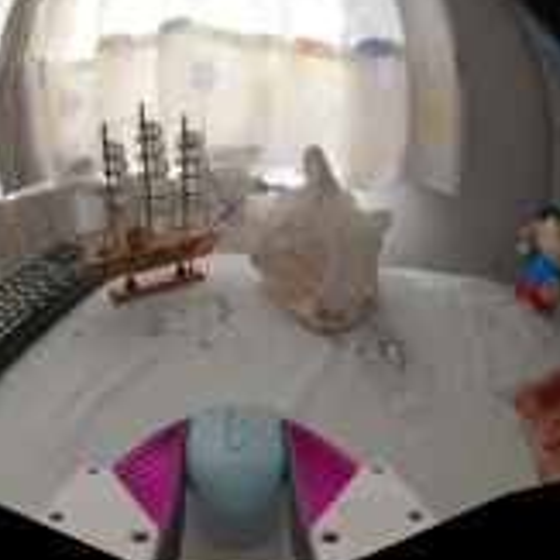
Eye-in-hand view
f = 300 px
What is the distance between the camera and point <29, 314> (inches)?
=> 9.6
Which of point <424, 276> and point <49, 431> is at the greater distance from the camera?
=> point <424, 276>
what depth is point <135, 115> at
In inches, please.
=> 19.7
